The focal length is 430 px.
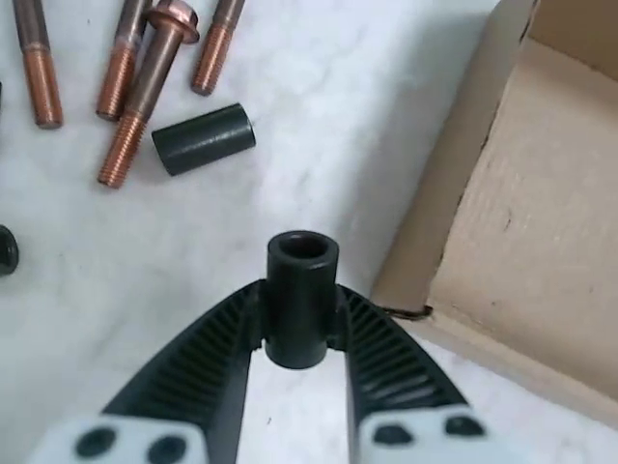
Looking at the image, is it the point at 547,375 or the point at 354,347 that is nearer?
the point at 354,347

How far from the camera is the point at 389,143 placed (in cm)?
18.6

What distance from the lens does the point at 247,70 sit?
0.593 ft

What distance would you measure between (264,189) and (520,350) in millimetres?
122

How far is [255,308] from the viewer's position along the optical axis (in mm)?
117

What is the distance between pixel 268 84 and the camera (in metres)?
0.182

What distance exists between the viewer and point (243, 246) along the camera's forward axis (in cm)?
17.1

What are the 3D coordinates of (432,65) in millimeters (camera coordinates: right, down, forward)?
(51, -74, 194)

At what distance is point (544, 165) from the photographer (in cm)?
19.1

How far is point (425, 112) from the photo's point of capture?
0.191m

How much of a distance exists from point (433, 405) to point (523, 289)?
0.116m

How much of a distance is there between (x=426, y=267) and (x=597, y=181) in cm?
11.2

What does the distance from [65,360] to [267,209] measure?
9.1 centimetres

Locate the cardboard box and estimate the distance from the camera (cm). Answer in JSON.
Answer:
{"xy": [542, 222], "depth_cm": 18.7}

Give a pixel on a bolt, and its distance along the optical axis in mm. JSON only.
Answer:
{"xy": [145, 96], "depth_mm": 165}

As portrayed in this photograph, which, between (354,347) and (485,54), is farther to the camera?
(485,54)

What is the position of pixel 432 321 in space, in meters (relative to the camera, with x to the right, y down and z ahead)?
(0.034, 0.026, 0.128)

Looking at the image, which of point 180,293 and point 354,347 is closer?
point 354,347

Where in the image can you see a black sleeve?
(301, 256)

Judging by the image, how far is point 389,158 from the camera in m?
0.185
